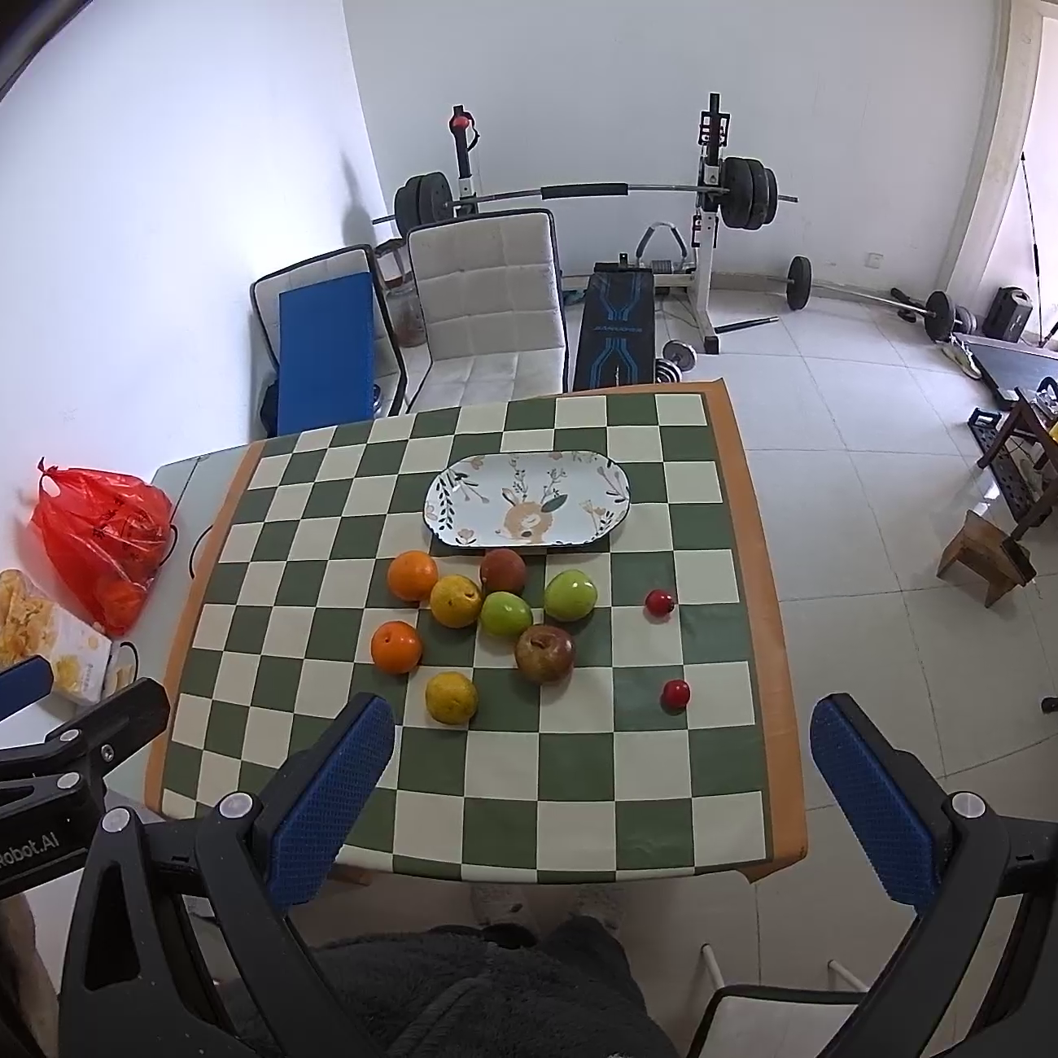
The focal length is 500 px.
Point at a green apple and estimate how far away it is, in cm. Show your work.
Location: (571, 592)
Endpoints: (544, 595), (597, 595)
Size in pixels = 597 - 544 = 53 px
Physical size ≈ 6.0 cm
Distance from the camera = focal length · physical size / size in pixels = 500 · 6.0 / 53 = 56.6 cm
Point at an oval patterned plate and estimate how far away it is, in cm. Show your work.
Location: (513, 497)
Endpoints: (424, 503), (629, 497)
Size in pixels = √((629 - 424)² + (503 - 497)²) = 205 px
Physical size ≈ 27.4 cm
Distance from the camera = focal length · physical size / size in pixels = 500 · 27.4 / 205 = 66.8 cm
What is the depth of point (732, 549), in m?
0.62
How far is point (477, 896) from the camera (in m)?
0.93
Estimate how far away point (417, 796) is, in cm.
46.7
